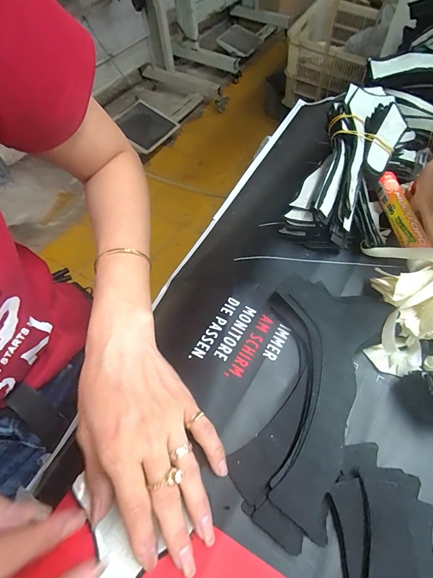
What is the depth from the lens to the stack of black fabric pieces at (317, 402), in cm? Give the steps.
Edge pixels: (363, 296), (289, 554)
Real size across the line of sight: about 22.3 cm
Apparent size = sqrt((363 - 289)^2 + (554 - 296)^2) = 268 px
Focal length: about 310 px
Depth = focal length * real size / apparent size = 310 * 22.3 / 268 = 25.8 cm
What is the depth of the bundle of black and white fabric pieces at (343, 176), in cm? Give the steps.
Edge pixels: (358, 86), (326, 250)
Real size across the line of sight: about 18.5 cm
Apparent size = sqrt((358 - 326)^2 + (250 - 86)^2) = 167 px
Depth = focal length * real size / apparent size = 310 * 18.5 / 167 = 34.3 cm
